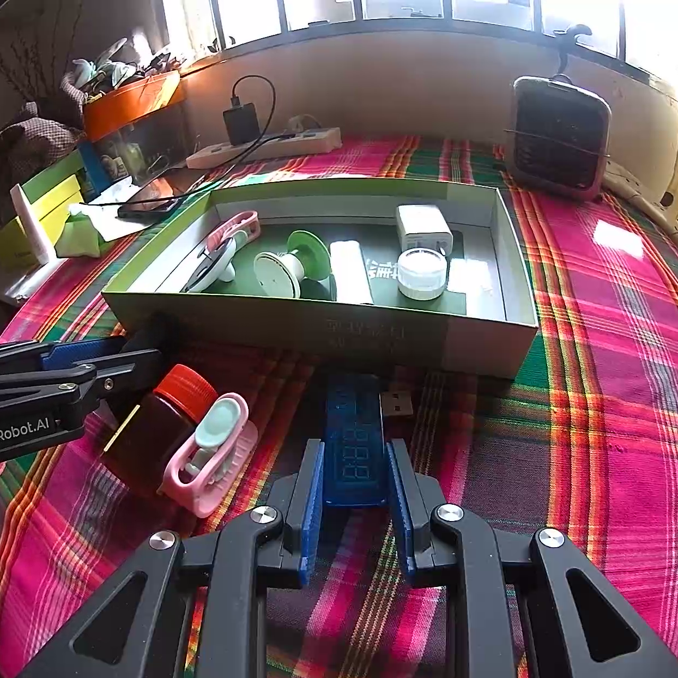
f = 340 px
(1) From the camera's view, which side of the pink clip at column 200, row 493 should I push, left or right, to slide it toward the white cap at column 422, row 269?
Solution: left
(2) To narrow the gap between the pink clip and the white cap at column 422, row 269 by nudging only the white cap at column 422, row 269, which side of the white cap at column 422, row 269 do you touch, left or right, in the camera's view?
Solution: right
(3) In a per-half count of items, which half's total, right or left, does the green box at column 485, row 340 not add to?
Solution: left
